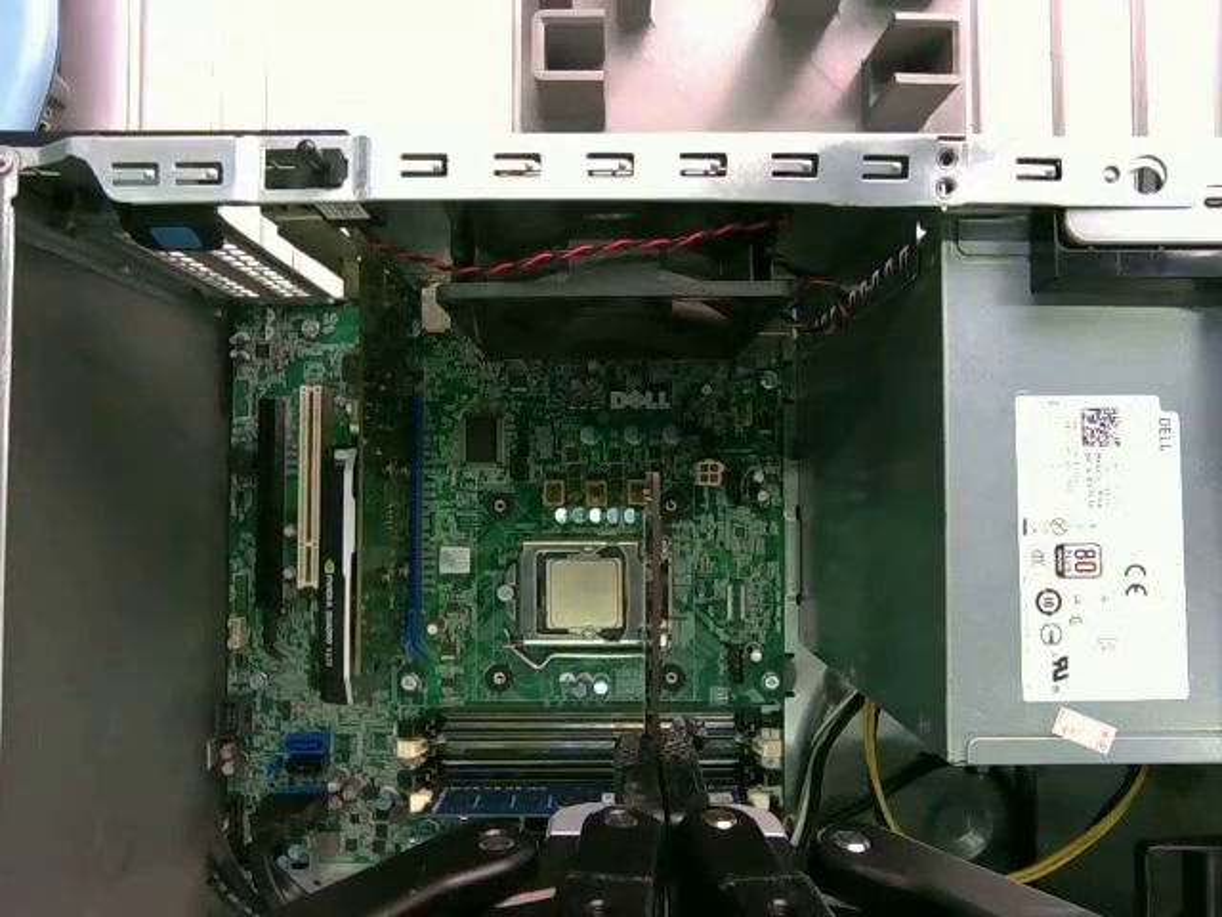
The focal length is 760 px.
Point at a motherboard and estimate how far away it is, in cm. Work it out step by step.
Pixel: (440, 621)
Edges: (229, 558), (780, 578)
Size in pixels = sqrt((780 - 229)**2 + (578 - 558)**2) = 551 px
Real size ~ 24.2 cm
Depth = focal length * real size / size in pixels = 760 * 24.2 / 551 = 33.4 cm
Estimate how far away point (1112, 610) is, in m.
0.191
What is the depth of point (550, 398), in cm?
33.5
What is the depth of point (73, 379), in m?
0.233
